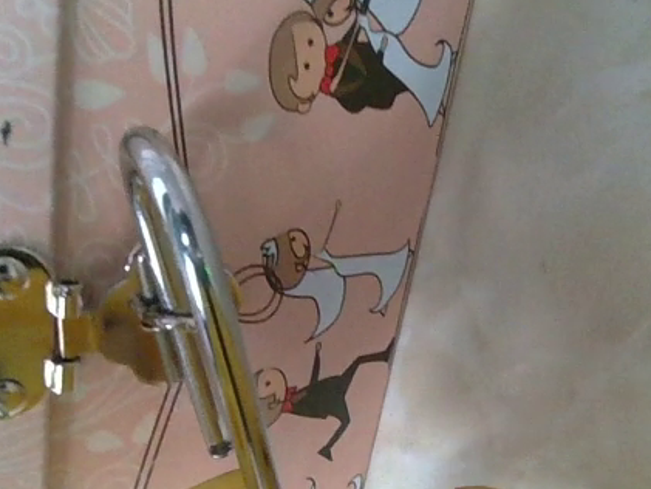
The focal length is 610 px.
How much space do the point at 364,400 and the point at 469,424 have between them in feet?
0.078

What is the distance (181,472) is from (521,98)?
3.51 inches

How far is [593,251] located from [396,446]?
0.204 feet

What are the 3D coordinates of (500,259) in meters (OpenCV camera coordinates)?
(0.032, 0.003, 0.109)

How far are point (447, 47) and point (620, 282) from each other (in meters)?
0.051

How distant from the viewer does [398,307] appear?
0.411 feet

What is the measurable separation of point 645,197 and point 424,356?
53 millimetres

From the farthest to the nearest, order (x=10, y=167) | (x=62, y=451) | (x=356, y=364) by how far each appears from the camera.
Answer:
1. (x=356, y=364)
2. (x=62, y=451)
3. (x=10, y=167)

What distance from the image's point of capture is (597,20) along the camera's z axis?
9.4cm

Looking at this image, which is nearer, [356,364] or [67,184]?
[67,184]

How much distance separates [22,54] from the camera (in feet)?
0.220

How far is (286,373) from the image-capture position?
4.35 inches

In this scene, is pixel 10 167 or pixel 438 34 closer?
pixel 10 167

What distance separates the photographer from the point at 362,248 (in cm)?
11.3

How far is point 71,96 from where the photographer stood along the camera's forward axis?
7.2cm

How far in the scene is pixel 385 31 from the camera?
0.100 metres

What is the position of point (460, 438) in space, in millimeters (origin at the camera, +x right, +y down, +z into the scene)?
(26, 38, 117)

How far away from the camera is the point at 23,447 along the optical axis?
88 mm

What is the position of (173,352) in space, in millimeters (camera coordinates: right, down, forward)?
(-23, 16, 91)

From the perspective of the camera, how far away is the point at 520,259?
0.105 metres

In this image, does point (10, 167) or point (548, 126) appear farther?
point (548, 126)

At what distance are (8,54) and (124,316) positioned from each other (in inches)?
1.48

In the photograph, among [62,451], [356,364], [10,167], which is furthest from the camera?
[356,364]
